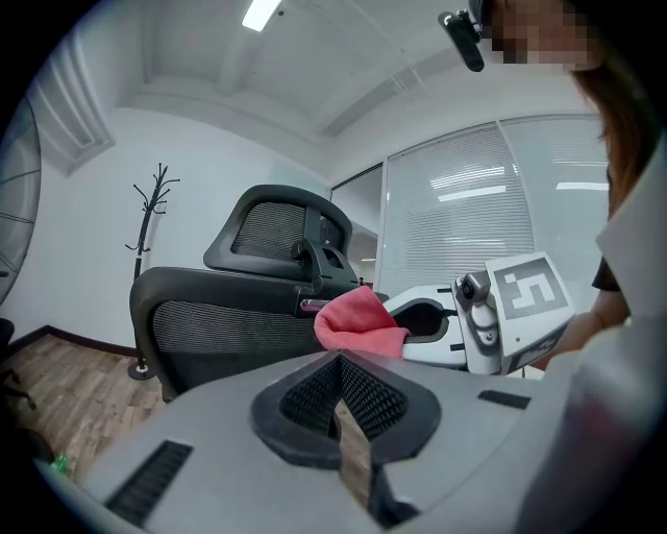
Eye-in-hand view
Seen from the camera, the spot at 273,188 lies at a depth of 0.27 m.
The distance from the camera to the spot at 380,244 is 1.36 m.
The camera depth at the spot at 418,213 is 1.14 m.
The z-distance from the camera to the spot at 402,128 is 1.29 m.
The distance from the spot at 418,213 to the spot at 295,185 is 1.49 m.
Of the spot at 295,185 and the spot at 222,264, the one in front from the camera's view is the spot at 222,264.
Straight-line distance, the spot at 346,130 to the spot at 273,188: 2.75 m.
distance from the spot at 380,244 to the spot at 402,128 is roughly 1.34 m
